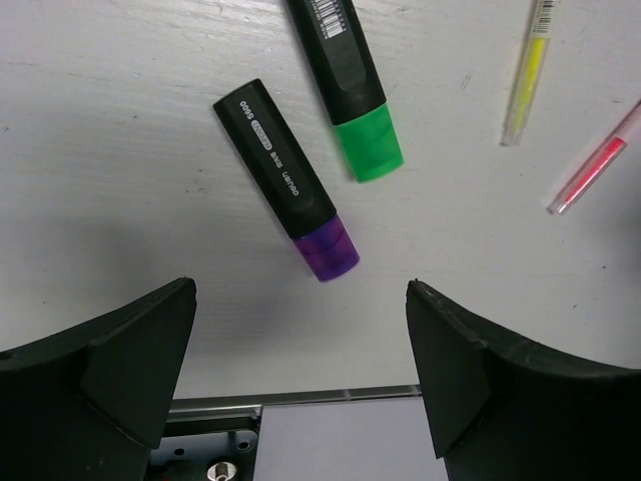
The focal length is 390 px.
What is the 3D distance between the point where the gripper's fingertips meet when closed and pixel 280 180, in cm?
5.7

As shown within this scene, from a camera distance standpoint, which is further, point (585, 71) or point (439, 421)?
point (585, 71)

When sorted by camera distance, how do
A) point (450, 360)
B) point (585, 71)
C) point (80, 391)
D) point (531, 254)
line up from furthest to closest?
1. point (531, 254)
2. point (585, 71)
3. point (450, 360)
4. point (80, 391)

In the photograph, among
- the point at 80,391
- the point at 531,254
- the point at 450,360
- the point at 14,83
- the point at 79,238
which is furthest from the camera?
the point at 531,254

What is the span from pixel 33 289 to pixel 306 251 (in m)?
0.136

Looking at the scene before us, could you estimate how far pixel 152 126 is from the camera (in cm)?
17.3

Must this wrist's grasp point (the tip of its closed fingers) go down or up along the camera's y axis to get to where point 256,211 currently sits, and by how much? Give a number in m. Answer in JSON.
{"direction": "up", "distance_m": 0.033}

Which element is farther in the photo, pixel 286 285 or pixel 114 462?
pixel 286 285

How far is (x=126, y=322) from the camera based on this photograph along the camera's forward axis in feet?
0.324

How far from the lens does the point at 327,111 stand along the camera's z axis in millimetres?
188

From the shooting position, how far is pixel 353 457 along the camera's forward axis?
29.6 centimetres

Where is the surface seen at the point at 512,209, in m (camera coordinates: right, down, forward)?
(0.122, -0.021, 0.240)

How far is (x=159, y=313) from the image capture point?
11.7 centimetres

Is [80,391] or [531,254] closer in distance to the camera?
[80,391]

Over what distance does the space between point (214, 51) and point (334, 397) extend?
0.222 m

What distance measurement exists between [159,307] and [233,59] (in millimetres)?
112

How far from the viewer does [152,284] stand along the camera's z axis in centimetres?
20.4

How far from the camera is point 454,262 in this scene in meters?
0.246

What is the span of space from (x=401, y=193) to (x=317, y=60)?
0.278 feet

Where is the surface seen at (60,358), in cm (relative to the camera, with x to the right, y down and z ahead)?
(-4.8, 2.2, 7.4)

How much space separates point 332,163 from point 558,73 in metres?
0.133

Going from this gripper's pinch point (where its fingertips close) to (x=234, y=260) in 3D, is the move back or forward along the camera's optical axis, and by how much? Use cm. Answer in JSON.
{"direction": "forward", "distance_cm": 6.0}

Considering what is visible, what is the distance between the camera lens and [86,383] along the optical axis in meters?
0.080

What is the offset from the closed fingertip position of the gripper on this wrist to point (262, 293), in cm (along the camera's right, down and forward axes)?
(-2.3, 1.1, 7.3)

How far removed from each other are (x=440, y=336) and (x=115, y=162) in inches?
6.06

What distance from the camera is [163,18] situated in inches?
6.19

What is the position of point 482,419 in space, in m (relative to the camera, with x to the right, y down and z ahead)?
(0.035, 0.037, 0.082)
